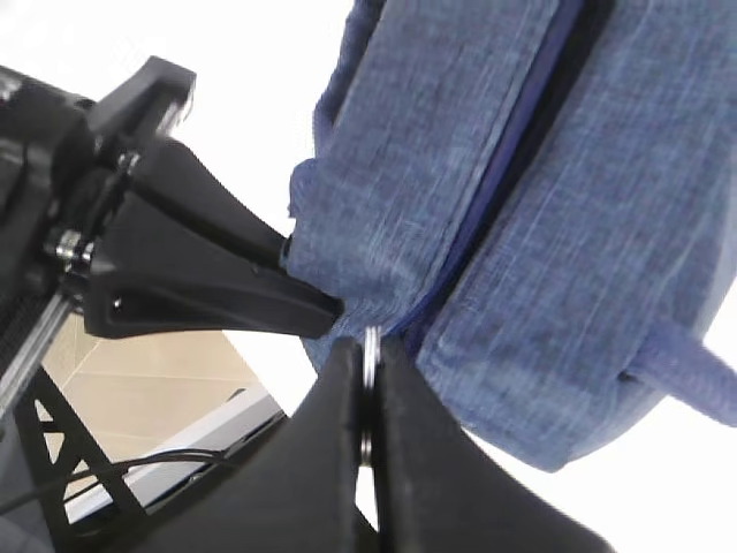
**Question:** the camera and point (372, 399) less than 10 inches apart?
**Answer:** Yes

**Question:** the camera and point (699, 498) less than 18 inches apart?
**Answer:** Yes

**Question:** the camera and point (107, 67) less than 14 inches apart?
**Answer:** No

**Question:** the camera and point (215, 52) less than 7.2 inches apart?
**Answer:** No

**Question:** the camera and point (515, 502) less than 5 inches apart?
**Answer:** Yes

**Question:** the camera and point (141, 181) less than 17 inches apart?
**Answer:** Yes

